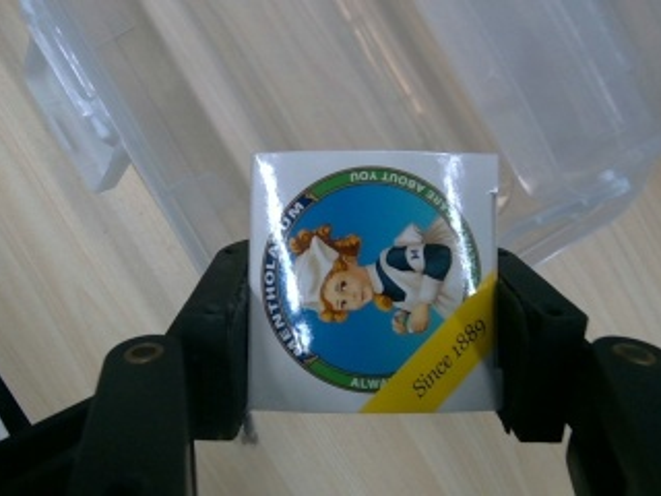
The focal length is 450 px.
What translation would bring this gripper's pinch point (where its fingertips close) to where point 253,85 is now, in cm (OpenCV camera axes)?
(-5.5, -10.6, 16.1)

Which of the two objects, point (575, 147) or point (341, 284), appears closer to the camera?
point (341, 284)

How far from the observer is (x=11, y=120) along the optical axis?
0.852ft

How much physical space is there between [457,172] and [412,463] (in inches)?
9.93

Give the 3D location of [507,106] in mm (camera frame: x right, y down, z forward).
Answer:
(114, -91, 290)

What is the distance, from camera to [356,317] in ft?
0.270

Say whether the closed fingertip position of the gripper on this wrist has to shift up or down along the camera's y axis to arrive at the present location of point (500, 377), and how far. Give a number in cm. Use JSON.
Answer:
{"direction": "down", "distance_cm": 1.8}

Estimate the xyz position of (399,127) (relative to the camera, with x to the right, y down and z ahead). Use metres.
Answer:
(0.043, -0.076, 0.283)

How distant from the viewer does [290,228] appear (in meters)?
0.084

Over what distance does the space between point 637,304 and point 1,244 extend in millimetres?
401

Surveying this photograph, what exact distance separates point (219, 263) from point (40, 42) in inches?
5.76

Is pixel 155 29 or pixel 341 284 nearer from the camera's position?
pixel 341 284

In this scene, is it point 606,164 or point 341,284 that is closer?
point 341,284

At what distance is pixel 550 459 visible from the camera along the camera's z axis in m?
0.293

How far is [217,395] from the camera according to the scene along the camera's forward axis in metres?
0.075

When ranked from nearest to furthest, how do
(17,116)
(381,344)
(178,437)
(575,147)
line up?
1. (178,437)
2. (381,344)
3. (17,116)
4. (575,147)

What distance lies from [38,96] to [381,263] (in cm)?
21.2

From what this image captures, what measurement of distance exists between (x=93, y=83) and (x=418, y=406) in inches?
6.49

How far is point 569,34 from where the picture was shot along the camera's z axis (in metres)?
0.294

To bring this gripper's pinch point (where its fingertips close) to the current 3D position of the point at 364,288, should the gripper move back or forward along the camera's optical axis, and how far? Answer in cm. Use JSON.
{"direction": "back", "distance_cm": 3.0}

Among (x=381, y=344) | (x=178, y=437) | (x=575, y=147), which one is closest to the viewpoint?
(x=178, y=437)

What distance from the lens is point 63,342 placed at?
263 millimetres

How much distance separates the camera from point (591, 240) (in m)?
0.296

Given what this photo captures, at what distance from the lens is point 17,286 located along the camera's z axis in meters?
0.261

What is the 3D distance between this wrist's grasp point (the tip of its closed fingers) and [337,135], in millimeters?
183

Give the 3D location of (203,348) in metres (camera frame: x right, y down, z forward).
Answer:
(-0.021, 0.016, 0.073)

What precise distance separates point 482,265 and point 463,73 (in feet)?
0.789
